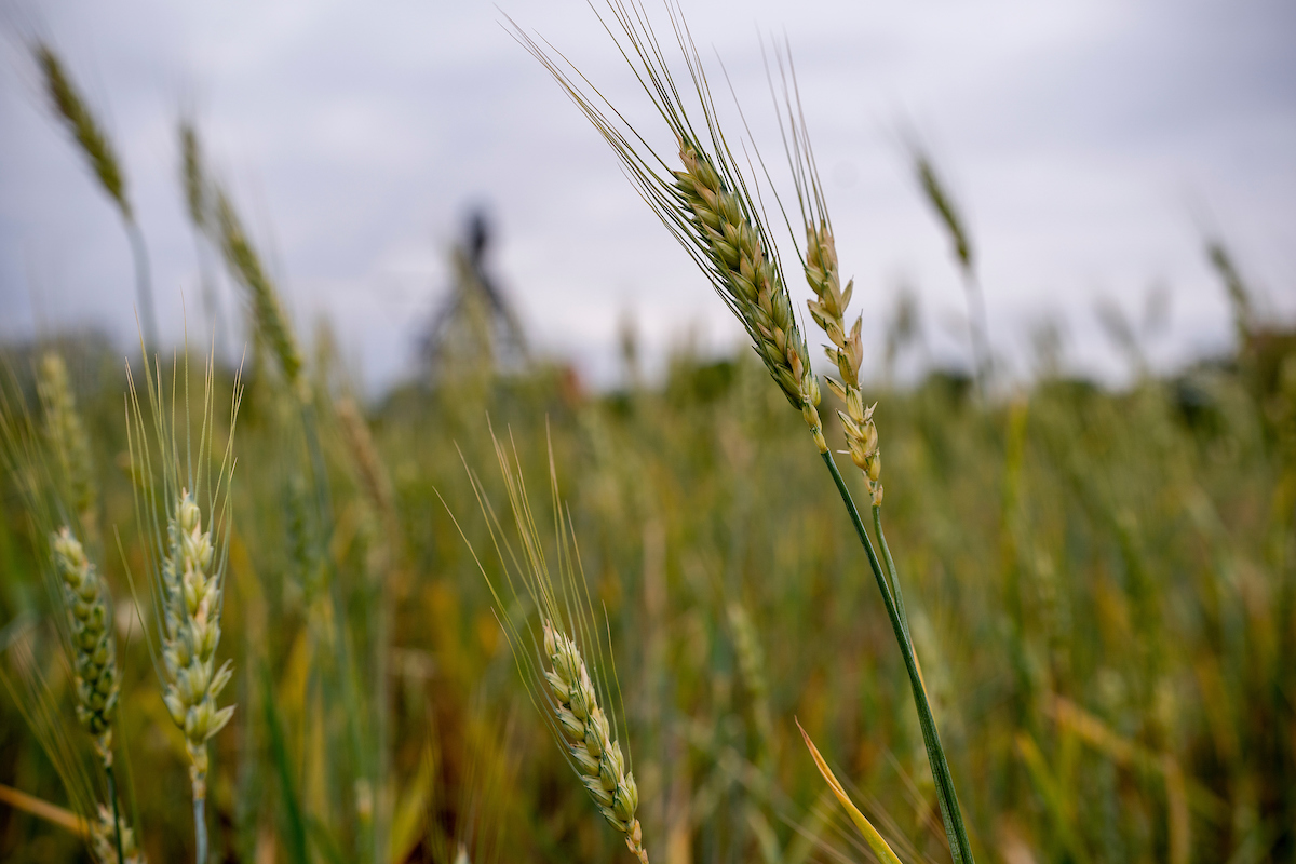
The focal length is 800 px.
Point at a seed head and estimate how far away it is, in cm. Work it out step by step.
Pixel: (193, 635)
Opposite edges: (186, 493), (201, 796)
Size in the image = √((201 − 186)² + (796 − 493)²) = 303 px
True size ≈ 9.0 cm
Depth = focal length × true size / size in the image = 800 × 9.0 / 303 = 23.8 cm
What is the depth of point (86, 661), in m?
0.263
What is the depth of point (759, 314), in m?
0.215
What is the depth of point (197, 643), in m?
0.234
